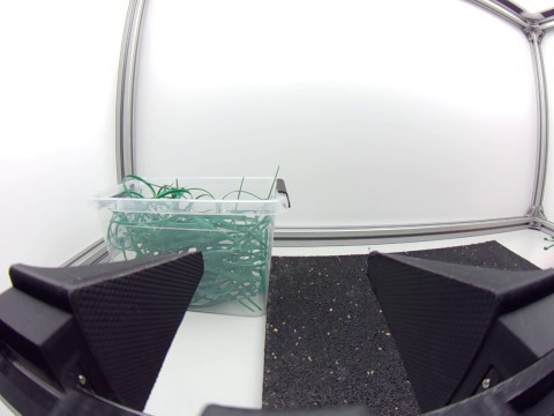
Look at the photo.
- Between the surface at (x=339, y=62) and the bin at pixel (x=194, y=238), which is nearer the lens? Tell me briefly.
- The bin at pixel (x=194, y=238) is closest.
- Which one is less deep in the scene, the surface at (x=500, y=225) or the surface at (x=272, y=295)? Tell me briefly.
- Pretty sure it's the surface at (x=272, y=295).
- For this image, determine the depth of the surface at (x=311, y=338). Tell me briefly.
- Close to 29.3 centimeters.
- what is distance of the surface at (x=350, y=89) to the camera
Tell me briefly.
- Looks like 56.1 centimeters.
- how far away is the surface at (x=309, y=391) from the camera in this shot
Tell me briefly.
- Depth: 21.2 centimeters.
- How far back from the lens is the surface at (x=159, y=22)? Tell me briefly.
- Approximately 50.6 centimeters.
